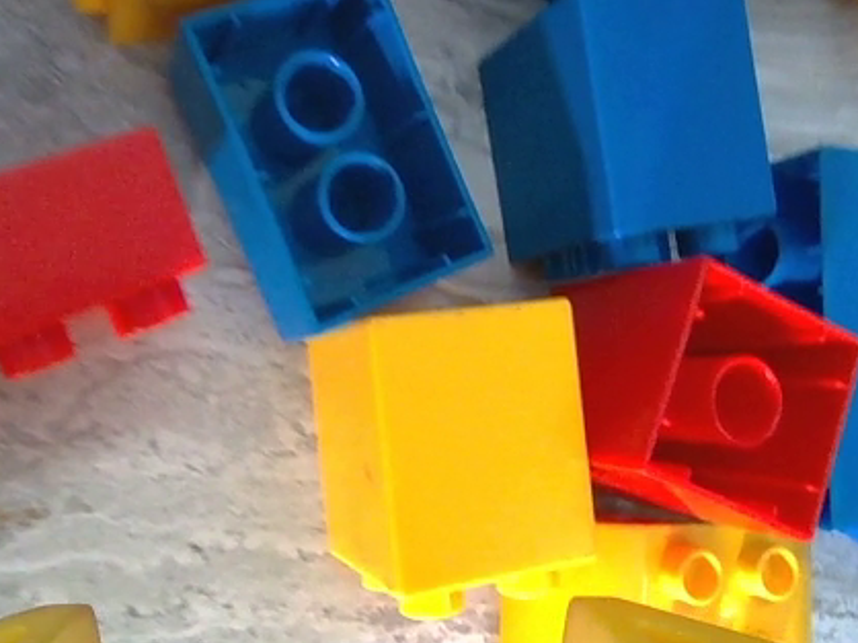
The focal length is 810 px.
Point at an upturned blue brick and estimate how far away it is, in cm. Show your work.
Position in the image: (337, 146)
Edges: (219, 189), (429, 102)
Size in the image = √((429 − 219)² + (189 − 102)²) = 227 px
True size ≈ 3.5 cm
Depth = focal length × true size / size in the image = 810 × 3.5 / 227 = 12.5 cm
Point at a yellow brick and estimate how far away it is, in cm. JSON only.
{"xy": [454, 444], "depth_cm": 11.0}
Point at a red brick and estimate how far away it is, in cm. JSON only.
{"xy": [717, 393], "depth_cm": 12.1}
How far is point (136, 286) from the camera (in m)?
0.100
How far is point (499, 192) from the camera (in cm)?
14.9
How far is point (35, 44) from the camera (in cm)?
12.7
